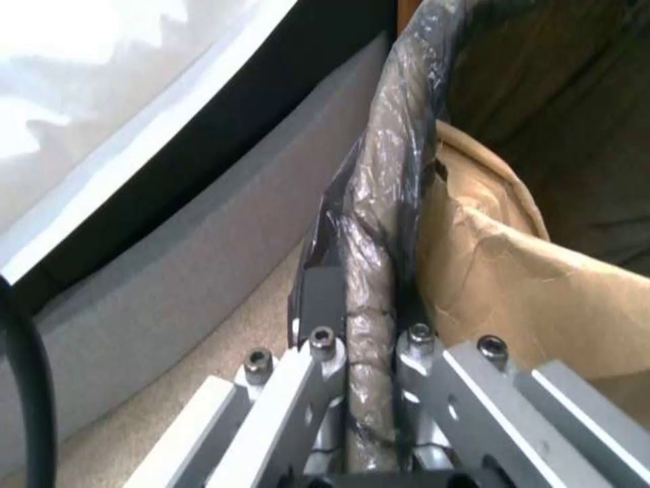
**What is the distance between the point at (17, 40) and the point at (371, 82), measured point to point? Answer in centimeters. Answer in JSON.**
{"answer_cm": 59.8}

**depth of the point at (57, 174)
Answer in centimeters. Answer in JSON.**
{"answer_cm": 34.8}

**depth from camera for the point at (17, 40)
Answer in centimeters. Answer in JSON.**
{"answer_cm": 29.6}

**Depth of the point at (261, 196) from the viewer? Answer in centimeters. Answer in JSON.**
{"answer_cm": 57.3}

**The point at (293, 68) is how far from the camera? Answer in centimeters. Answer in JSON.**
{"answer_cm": 54.7}

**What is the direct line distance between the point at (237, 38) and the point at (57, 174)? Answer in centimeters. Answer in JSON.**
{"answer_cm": 22.0}

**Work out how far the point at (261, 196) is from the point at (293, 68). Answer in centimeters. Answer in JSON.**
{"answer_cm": 16.7}

